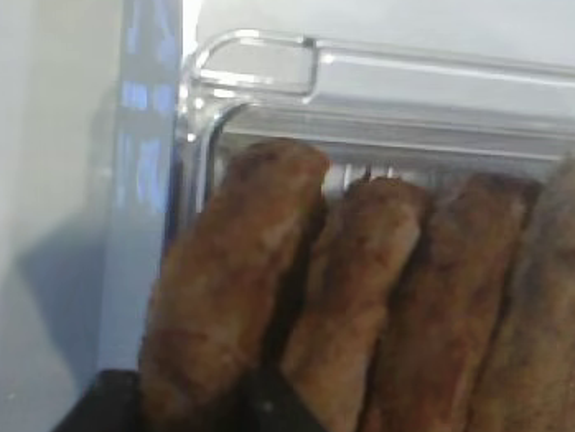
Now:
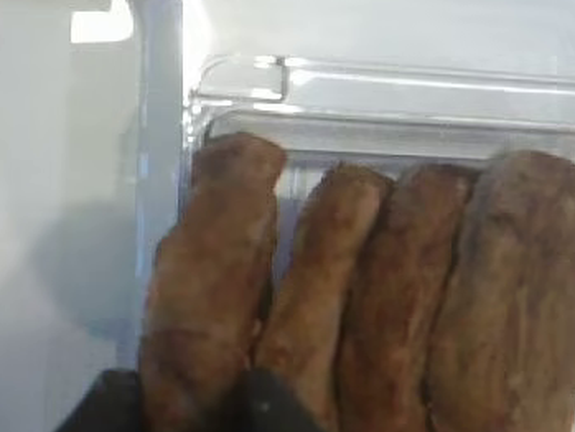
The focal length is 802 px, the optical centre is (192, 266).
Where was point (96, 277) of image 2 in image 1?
[59, 287]
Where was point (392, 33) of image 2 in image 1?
[428, 1]
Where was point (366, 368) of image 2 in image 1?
out of view
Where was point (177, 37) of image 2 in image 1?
out of view
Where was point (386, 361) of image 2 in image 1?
out of view
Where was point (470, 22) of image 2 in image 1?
out of view
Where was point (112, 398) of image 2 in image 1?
on the gripper
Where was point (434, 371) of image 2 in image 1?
out of view
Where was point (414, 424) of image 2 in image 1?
out of view
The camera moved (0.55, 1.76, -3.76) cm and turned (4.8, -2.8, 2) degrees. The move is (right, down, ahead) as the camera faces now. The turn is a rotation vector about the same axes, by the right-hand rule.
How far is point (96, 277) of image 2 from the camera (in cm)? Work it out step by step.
In image 1: (59, 287)
Lens distortion: small
Corrected for the turn = (59, 287) rotated by (-4.8, 2.8, -2) degrees = (100, 358)
Shift in y = 358 - 277 = 81 px
Pixels from centre = 358 - 266 = 92 px
Depth = (focal length · move down - pixels from centre · move ahead) / shift = (802 · 1.76 - 92 · (-3.76)) / 81 = (1411.52 - (-345.92)) / 81 = 1757.44 / 81 = 21.7 cm
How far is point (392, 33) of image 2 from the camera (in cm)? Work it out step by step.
In image 1: (428, 1)
Lens distortion: small
Corrected for the turn = (428, 1) rotated by (-4.8, 2.8, -2) degrees = (457, 62)
Shift in x = 457 - 392 = 65 px
Pixels from centre = 457 - 192 = 265 px
Depth = (focal length · move right - pixels from centre · move ahead) / shift = (802 · 0.55 - 265 · (-3.76)) / 65 = (441.1 - (-996.4)) / 65 = 1437.5 / 65 = 22.1 cm
